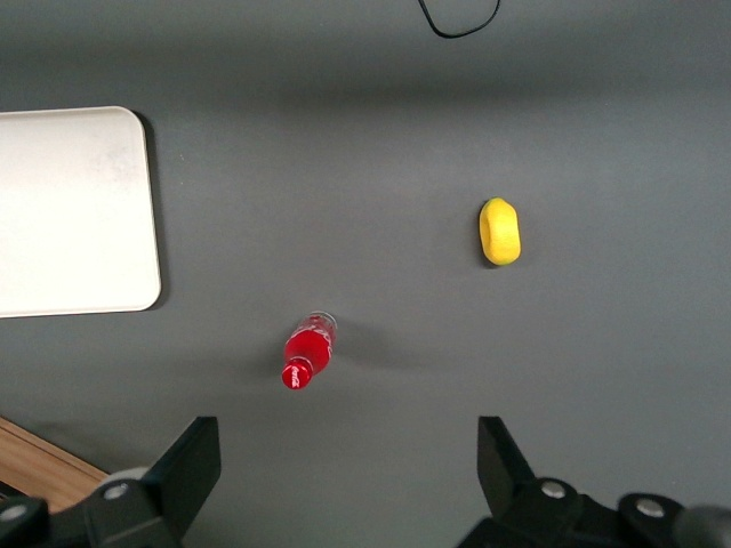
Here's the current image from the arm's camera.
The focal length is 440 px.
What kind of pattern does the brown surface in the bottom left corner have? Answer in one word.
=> Woodgrain
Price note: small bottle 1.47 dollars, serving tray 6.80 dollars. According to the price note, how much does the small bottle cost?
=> The small bottle costs 1.47 dollars.
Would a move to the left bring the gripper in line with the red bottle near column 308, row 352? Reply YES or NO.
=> YES
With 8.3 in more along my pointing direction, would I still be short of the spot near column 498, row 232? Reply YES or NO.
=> YES
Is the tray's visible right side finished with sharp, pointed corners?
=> No, its corners are rounded.
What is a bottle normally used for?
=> Holding drinks or other liquids.
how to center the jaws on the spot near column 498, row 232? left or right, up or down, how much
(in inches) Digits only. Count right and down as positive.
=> [6.5, -2.2]
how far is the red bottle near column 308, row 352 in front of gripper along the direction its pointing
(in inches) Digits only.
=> 11.8
